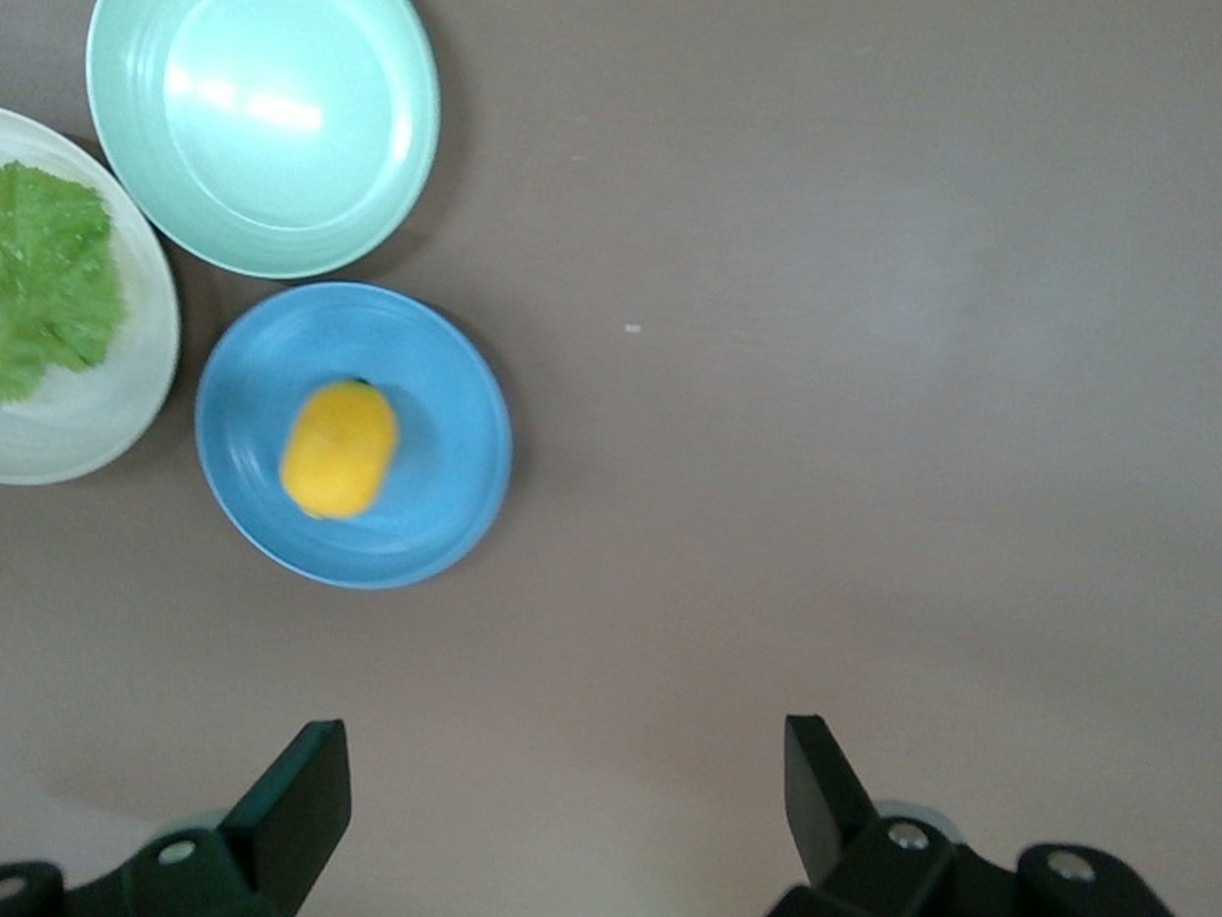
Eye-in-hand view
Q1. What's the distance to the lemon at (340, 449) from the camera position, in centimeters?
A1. Maybe 42.4 cm.

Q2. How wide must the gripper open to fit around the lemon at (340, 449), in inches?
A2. 2.2 in

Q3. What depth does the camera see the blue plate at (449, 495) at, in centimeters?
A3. It's 48.6 cm away.

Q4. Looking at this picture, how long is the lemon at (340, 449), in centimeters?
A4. About 8.5 cm, I think.

